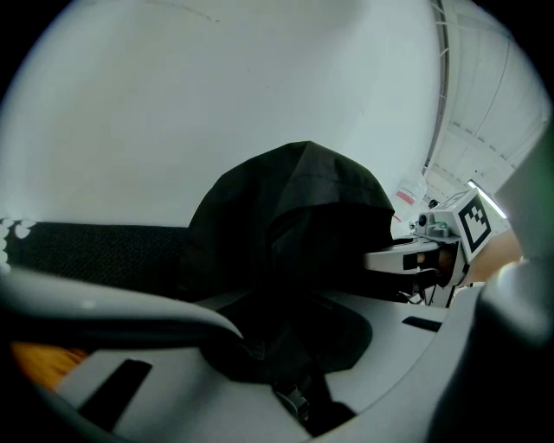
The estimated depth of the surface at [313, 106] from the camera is 17.7 centimeters.
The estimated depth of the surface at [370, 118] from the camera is 26.0 centimeters.
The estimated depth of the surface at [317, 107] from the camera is 18.1 centimeters.
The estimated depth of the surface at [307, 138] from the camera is 21.5 centimeters.
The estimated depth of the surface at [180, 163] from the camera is 13.6 centimeters.
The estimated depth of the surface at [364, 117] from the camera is 24.7 centimeters.
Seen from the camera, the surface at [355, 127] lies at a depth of 25.6 centimeters.
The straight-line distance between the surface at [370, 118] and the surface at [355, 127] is 7.9 centimeters.
